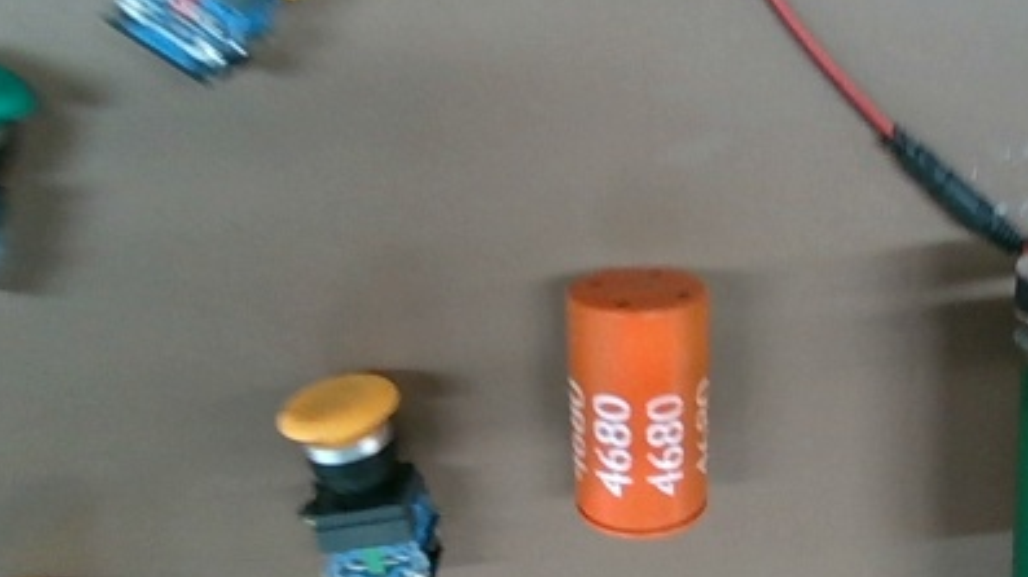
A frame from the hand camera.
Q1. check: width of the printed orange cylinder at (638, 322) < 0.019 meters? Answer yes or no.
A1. no

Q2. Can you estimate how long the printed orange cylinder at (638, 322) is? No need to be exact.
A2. 0.09 meters

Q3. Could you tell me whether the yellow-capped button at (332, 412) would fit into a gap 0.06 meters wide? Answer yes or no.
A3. yes

